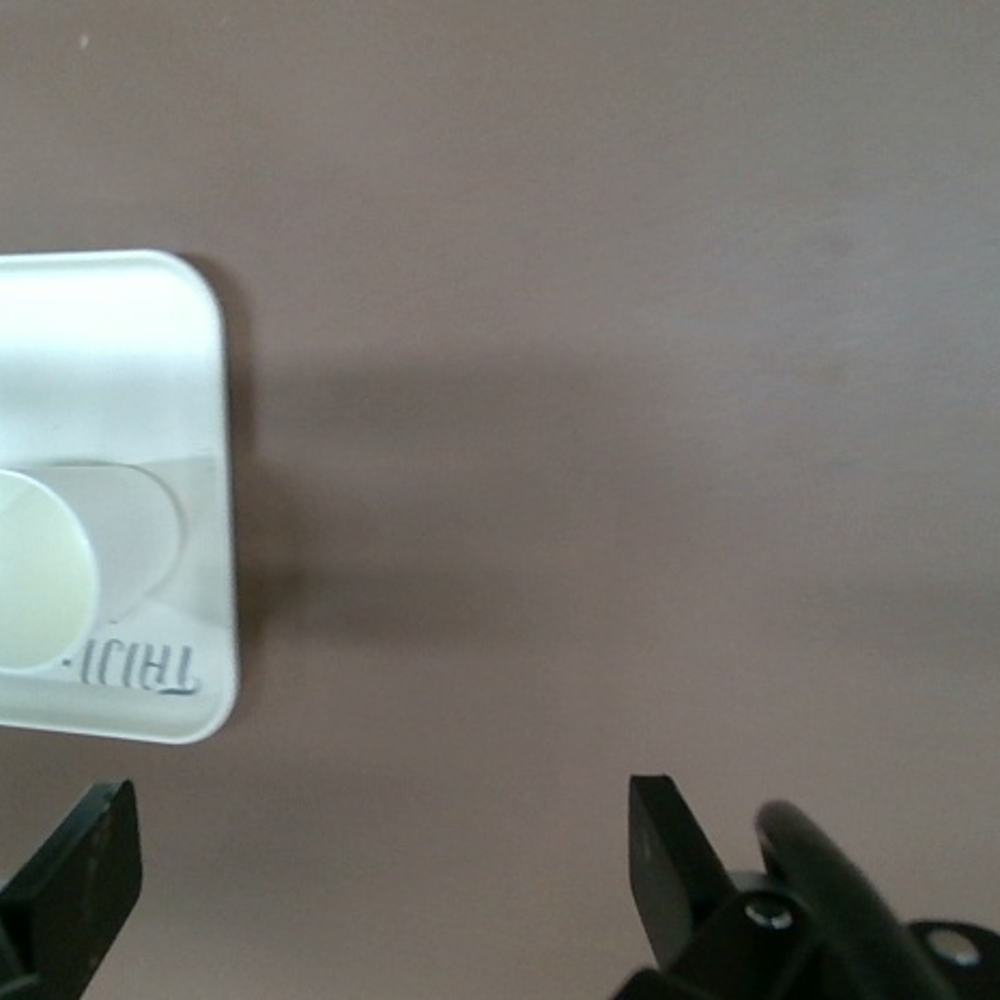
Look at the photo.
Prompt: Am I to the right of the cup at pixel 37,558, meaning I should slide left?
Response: yes

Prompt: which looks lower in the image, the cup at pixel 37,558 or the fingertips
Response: The fingertips are lower in the image.

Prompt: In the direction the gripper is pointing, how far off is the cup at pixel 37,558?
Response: It's 15.4 centimetres.

